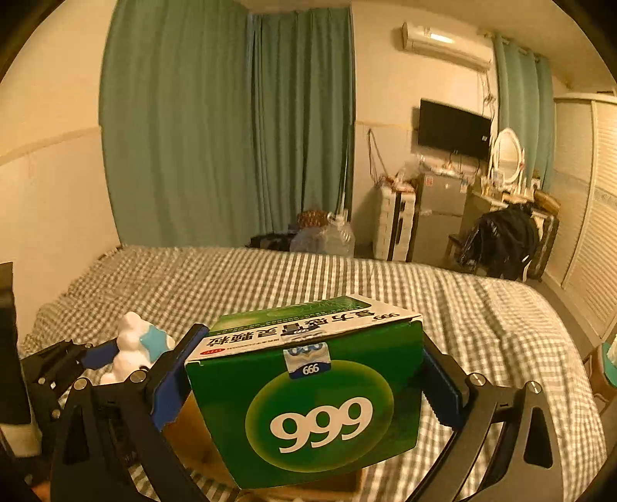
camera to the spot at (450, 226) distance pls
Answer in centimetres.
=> 166 centimetres
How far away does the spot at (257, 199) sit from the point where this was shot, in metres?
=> 2.25 metres
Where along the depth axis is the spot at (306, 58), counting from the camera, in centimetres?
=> 163 centimetres
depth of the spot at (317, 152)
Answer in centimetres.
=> 209 centimetres
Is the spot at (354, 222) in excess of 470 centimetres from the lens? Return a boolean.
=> False
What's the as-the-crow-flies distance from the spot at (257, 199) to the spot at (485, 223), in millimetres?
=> 1948 millimetres
